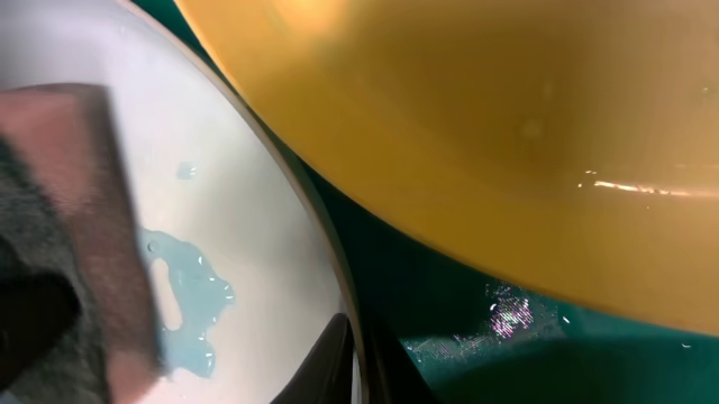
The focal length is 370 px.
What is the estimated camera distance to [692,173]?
65 millimetres

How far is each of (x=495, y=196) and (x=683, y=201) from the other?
3.3 centimetres

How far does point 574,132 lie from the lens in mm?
70

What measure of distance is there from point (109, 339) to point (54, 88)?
0.279 ft

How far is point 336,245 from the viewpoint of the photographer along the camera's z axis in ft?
0.31

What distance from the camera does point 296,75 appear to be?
0.265ft

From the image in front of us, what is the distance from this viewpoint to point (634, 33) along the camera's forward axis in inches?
2.41

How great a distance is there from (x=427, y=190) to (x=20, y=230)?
137mm

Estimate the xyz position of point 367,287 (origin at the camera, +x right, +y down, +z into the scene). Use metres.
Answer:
(0.003, 0.023, 0.097)

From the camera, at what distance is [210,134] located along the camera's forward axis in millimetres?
95

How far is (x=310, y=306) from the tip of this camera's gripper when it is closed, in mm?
16

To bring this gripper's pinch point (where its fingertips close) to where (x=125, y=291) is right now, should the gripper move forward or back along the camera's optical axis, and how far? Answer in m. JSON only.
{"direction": "forward", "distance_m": 0.028}

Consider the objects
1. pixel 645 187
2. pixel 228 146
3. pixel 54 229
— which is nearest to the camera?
pixel 645 187

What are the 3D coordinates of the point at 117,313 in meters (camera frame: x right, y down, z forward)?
(-0.083, 0.039, 0.125)

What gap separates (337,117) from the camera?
8.3 centimetres

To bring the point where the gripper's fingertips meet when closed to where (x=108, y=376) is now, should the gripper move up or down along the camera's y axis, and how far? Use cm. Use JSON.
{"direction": "down", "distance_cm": 2.8}

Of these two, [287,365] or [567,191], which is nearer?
[567,191]

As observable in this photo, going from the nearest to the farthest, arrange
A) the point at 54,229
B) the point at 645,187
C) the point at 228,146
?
1. the point at 645,187
2. the point at 228,146
3. the point at 54,229

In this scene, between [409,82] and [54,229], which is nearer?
[409,82]

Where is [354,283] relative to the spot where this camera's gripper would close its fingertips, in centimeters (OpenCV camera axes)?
(0.0, -1.3, 0.3)

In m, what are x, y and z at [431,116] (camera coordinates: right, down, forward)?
(0.016, -0.018, 0.078)

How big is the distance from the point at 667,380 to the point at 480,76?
81 millimetres

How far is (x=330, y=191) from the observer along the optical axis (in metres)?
0.09

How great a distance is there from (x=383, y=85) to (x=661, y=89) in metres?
0.05

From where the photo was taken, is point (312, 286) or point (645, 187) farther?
point (312, 286)

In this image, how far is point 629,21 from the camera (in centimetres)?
6.1
